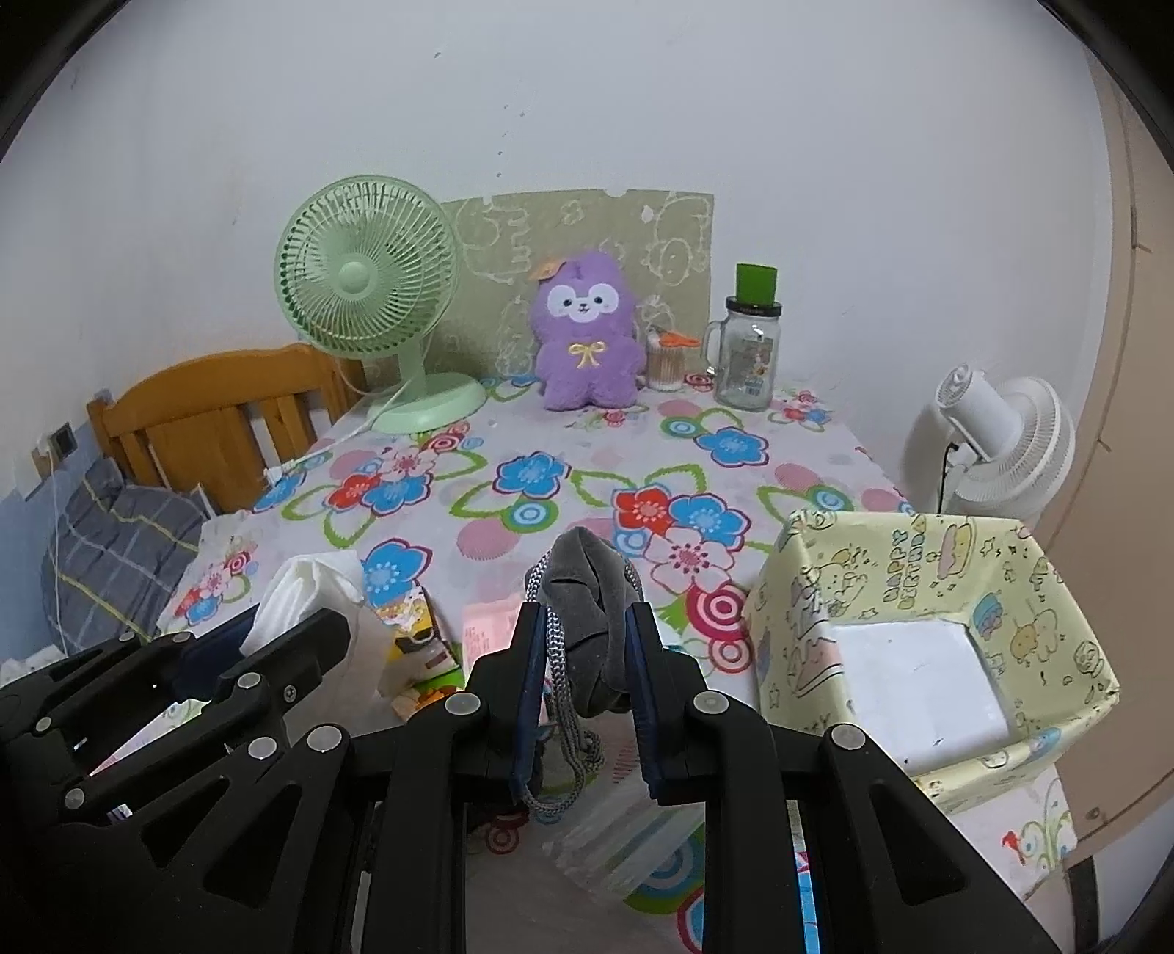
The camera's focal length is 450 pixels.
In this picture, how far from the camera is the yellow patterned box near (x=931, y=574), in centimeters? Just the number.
22.2

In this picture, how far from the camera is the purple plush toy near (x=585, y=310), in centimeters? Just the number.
53.0

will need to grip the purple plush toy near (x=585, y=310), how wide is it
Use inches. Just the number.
5.0

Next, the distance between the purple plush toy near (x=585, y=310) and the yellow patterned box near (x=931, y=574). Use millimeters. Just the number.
474

